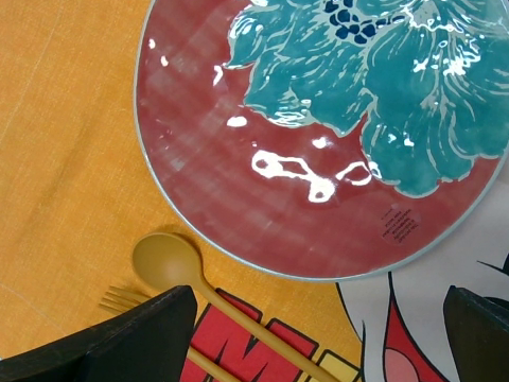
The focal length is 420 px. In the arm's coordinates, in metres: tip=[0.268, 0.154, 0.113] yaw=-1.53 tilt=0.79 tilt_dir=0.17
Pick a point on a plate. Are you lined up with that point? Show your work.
Plate: pixel (323, 124)
Where the gripper would land if it went straight down: (339, 262)
Gap right in the image ≈ -0.011 m
Gap up in the image ≈ 0.080 m
Image right, in the arm's axes = (cos(yaw), sin(yaw)) = (cos(-1.53), sin(-1.53)) = (0.041, -0.999)
Image up, in the arm's axes = (-sin(yaw), cos(yaw)) = (0.999, 0.041)
Move = gap right * image right + gap up * image up = -0.011 * (0.041, -0.999) + 0.080 * (0.999, 0.041) = (0.079, 0.014) m
Goal = tip + move = (0.268, 0.154) + (0.079, 0.014) = (0.347, 0.168) m
Length of the move = sqrt(0.079^2 + 0.014^2) = 0.080 m
Lined up (within 0.02 m)? 0.080 >= 0.02, so no
